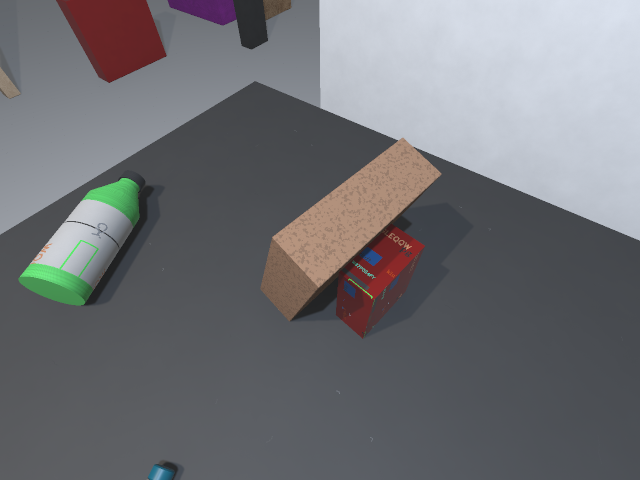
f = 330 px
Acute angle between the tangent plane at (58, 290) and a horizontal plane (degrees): 90°
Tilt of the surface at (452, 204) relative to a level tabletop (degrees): 0°
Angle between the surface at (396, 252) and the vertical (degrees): 90°
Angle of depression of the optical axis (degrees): 54°
